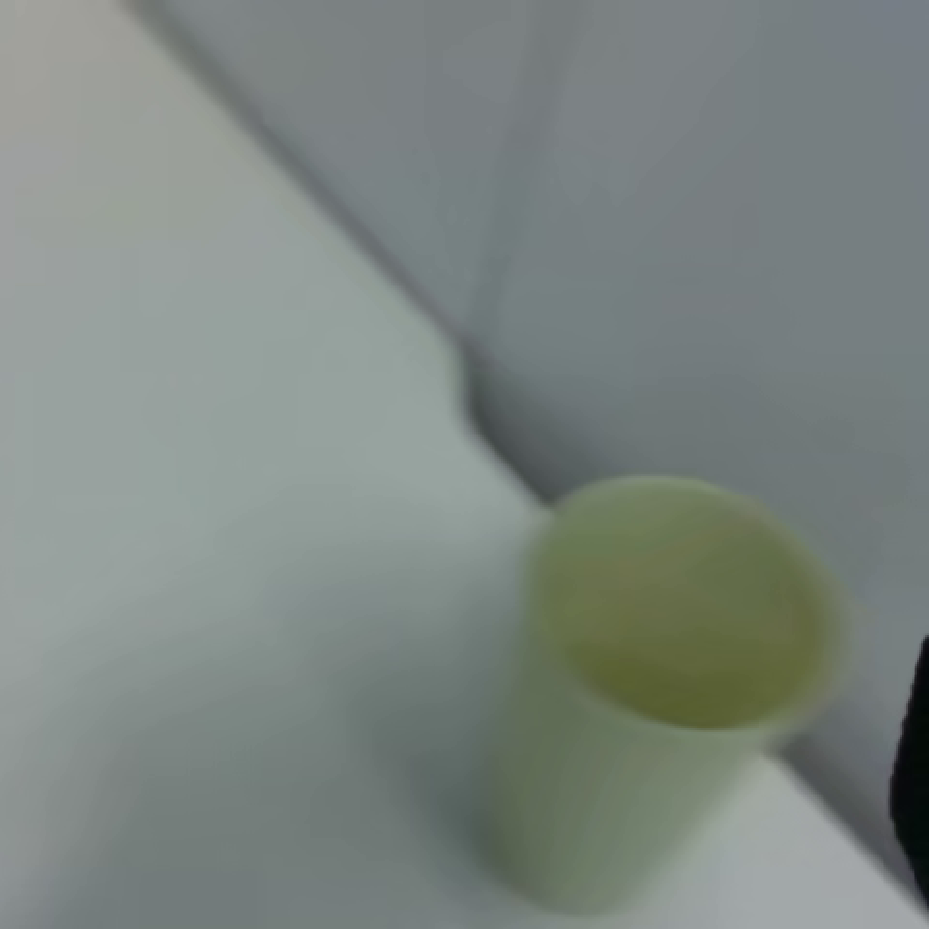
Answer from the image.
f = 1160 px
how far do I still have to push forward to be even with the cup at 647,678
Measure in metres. 0.169
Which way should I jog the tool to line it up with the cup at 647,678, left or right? right
